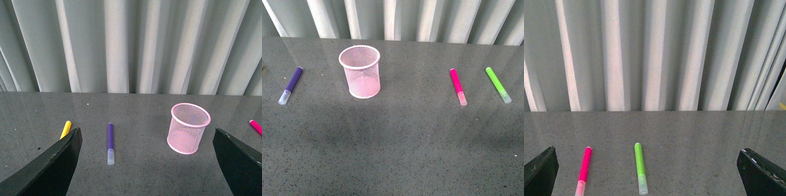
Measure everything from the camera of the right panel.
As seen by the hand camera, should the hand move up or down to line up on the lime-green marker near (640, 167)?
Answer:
Down
